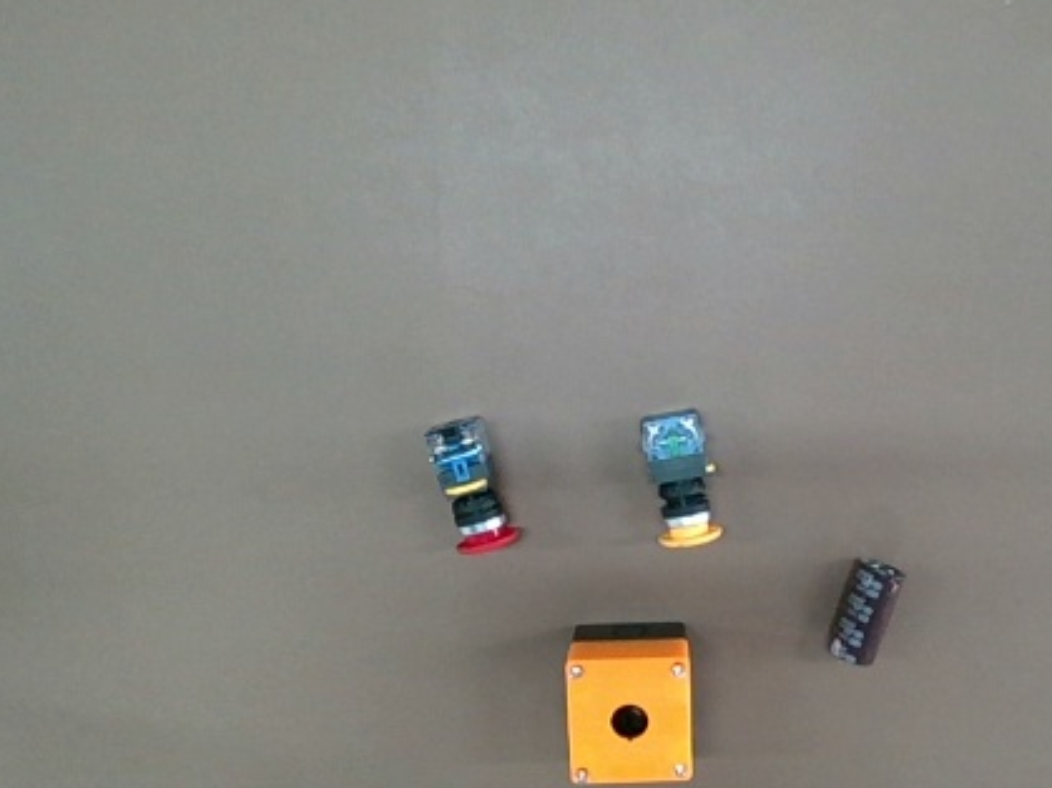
- Jaw opening for the orange box?
a: 1.5 in b: 0.8 in c: 2.8 in d: 0.4 in
- c
- How far into the scene is the orange box, counting from the camera?
a: 10.1 in b: 48.4 in c: 106.0 in d: 22.1 in
- d
